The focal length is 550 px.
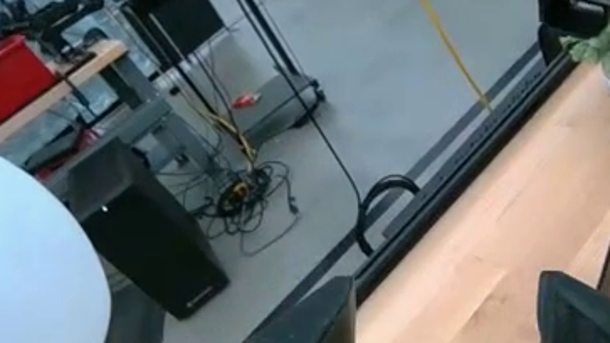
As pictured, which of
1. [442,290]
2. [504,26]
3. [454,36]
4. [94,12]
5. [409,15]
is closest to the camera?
[442,290]

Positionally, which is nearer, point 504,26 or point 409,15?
point 504,26

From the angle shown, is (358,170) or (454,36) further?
(454,36)

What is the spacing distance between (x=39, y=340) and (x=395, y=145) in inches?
89.41

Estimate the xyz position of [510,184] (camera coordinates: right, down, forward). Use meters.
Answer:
(0.220, 0.013, 0.560)

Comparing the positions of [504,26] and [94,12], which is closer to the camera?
[94,12]

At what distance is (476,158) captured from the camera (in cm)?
59.9

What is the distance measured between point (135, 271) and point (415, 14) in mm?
2353

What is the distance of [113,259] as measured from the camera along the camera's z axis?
2.094 meters

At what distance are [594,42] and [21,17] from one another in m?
2.252

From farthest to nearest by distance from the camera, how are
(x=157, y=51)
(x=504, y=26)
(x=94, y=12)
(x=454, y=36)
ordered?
(x=454, y=36)
(x=504, y=26)
(x=157, y=51)
(x=94, y=12)

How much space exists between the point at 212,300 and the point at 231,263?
0.190 metres

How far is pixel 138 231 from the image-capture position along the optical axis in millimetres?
2091

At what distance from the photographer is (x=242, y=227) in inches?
101.15

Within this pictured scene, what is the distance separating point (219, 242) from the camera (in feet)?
8.438

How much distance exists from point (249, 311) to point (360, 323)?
5.327ft

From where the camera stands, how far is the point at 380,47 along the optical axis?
3.359 meters

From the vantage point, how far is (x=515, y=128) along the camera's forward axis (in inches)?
24.44

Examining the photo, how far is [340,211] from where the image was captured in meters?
2.268

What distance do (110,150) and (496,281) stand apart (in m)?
2.187

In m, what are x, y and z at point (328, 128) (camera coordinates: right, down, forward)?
(0.132, -0.224, 2.892)

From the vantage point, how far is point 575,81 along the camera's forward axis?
632 mm

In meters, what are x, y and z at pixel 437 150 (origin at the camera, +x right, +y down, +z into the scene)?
(0.556, -0.089, 2.228)
